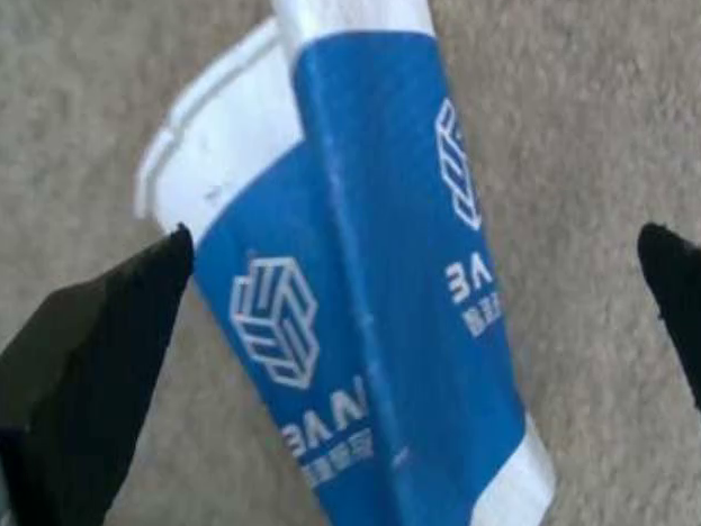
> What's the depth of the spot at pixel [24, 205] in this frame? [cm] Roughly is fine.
17 cm
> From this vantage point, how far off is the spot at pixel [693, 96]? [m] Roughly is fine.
0.14 m
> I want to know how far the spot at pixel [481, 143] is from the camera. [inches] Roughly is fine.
6 in
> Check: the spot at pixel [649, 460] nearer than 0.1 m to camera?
No
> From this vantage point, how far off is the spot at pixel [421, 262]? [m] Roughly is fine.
0.12 m
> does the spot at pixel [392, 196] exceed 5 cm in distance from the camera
Yes
